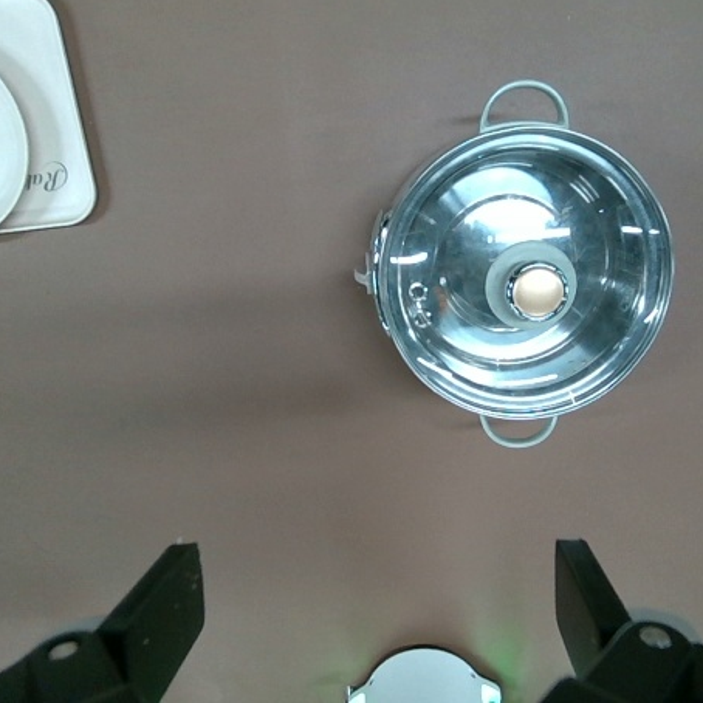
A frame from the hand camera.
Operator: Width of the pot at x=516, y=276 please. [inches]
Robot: 9.6 in
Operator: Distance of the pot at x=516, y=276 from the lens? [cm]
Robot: 44.4 cm
